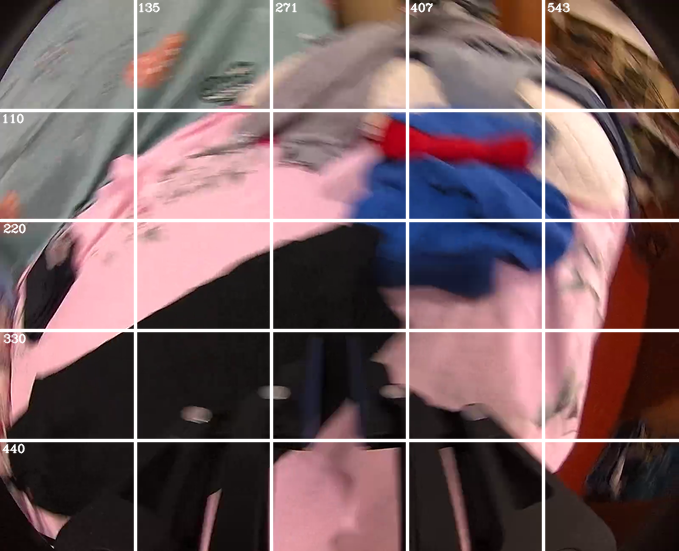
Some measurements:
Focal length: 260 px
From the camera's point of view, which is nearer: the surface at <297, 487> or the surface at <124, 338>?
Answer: The surface at <297, 487>.
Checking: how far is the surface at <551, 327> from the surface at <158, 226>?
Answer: 45.5 centimetres.
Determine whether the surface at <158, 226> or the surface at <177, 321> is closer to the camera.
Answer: The surface at <177, 321>.
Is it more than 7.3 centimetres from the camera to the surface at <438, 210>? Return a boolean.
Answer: True
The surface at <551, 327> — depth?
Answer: 12.5 centimetres.
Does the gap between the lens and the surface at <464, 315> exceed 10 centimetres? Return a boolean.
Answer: True
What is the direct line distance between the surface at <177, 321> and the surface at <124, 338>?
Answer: 8.0 centimetres.
